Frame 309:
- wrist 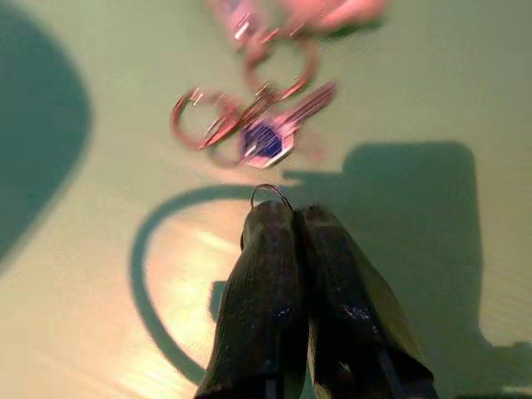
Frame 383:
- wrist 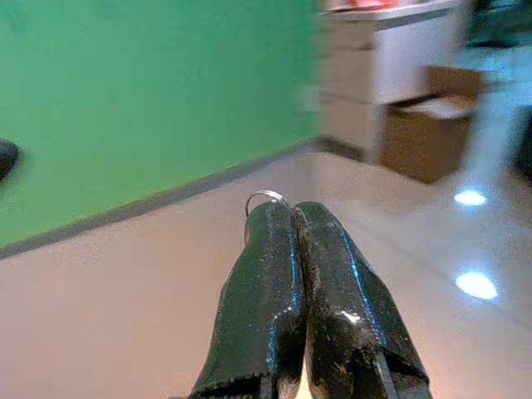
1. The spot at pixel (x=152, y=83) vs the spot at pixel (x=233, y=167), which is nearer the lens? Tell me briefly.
The spot at pixel (x=152, y=83) is nearer the lens.
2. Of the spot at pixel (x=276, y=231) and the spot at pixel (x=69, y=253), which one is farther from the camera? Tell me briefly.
The spot at pixel (x=69, y=253) is the more distant one.
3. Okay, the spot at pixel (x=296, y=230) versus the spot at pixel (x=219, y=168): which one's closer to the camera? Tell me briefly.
The spot at pixel (x=296, y=230) is nearer the lens.
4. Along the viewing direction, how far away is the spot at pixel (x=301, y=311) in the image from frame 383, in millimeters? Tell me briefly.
It's about 61 mm away.
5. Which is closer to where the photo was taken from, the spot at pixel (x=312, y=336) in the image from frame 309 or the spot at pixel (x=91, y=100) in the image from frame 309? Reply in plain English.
Should be the spot at pixel (x=312, y=336) in the image from frame 309.
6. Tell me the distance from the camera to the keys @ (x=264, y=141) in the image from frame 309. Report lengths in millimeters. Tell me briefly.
About 128 mm.
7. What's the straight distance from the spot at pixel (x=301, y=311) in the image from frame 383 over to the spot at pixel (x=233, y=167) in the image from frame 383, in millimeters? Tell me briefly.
It's about 503 mm.
